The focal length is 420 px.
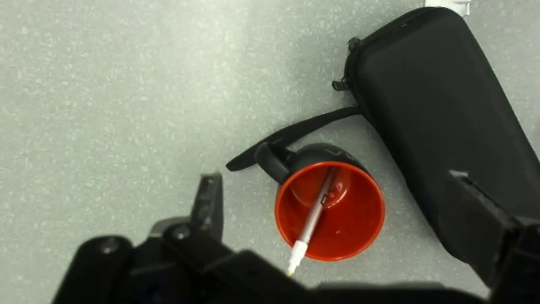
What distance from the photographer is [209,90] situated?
404 mm

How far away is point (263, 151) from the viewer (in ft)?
1.170

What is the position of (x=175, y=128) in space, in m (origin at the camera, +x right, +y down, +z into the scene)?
(-0.096, -0.024, 0.416)

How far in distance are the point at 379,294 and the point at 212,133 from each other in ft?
1.098

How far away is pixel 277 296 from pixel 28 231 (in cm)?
46.2

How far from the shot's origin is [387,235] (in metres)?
0.443

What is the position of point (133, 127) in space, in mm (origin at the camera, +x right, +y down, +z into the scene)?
(-139, -25, 417)

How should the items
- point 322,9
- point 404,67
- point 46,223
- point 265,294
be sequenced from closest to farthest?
point 265,294
point 404,67
point 322,9
point 46,223

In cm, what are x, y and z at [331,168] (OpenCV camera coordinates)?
(5.6, 1.5, 38.4)

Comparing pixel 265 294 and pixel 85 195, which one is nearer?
pixel 265 294

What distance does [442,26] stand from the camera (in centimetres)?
33.6

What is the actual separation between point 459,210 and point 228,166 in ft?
0.961

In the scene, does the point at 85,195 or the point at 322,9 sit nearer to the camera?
the point at 322,9

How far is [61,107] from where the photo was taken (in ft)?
1.356

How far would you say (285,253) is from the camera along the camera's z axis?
45.2cm

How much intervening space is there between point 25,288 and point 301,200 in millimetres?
342

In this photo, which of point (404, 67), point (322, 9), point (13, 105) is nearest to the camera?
point (404, 67)

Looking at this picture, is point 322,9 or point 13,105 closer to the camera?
point 322,9

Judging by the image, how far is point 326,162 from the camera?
1.065ft

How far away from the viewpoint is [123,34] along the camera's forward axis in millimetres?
391

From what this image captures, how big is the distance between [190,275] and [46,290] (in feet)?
1.513

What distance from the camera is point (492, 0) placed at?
37.4 centimetres

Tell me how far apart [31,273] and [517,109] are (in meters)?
0.541
